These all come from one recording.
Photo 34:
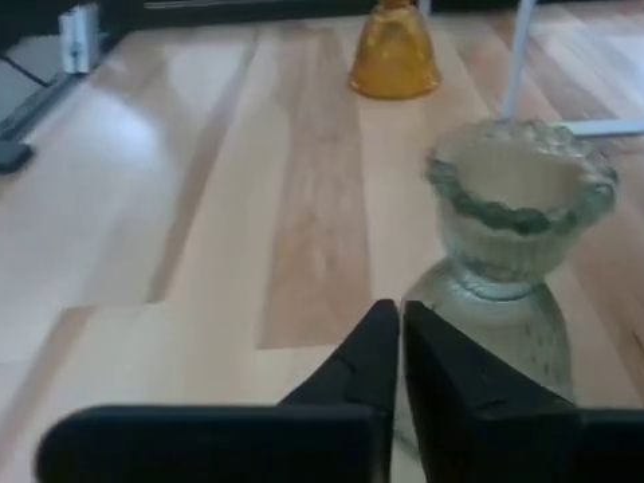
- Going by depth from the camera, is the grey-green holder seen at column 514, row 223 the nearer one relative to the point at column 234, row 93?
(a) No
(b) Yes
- (b)
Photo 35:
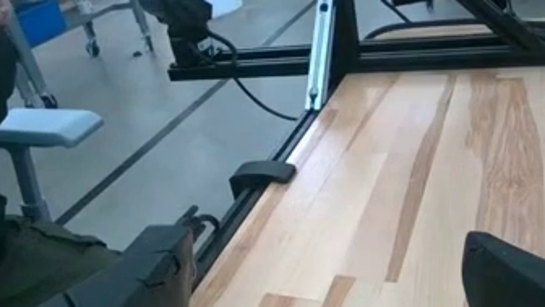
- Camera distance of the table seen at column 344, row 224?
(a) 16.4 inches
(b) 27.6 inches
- (a)
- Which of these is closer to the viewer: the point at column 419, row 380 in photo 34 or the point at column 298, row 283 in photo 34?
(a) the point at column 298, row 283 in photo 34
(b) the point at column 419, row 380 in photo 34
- (b)
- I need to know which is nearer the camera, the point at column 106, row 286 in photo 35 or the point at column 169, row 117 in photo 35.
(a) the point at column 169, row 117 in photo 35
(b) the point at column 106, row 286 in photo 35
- (b)
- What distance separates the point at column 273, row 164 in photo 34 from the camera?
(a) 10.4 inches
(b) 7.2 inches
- (a)
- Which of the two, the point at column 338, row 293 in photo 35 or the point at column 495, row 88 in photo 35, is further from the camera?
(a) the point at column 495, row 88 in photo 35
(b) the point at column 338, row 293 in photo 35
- (a)
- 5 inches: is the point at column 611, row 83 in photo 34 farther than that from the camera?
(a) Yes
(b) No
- (a)
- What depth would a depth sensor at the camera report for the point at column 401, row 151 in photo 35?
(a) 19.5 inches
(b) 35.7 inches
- (a)
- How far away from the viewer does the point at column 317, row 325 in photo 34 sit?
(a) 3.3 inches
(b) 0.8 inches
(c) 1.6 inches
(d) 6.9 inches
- (d)
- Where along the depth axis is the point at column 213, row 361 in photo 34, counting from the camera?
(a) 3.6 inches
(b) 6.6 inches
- (b)
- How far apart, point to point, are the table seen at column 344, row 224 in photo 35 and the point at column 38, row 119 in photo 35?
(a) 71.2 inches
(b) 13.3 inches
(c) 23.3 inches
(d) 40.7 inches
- (c)
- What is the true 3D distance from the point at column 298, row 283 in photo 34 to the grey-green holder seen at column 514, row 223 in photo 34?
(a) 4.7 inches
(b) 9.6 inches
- (a)
